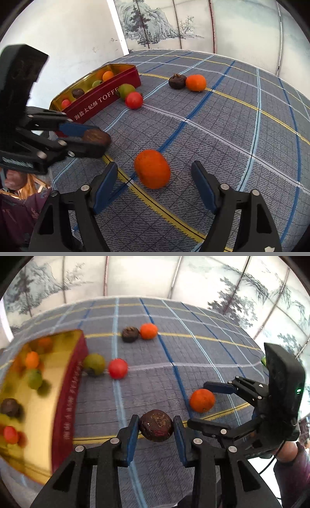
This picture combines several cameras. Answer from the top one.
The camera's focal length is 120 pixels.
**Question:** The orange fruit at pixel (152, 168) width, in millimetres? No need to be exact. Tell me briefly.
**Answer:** About 29 mm across.

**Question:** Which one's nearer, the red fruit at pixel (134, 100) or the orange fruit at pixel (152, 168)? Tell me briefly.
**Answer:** The closer one is the orange fruit.

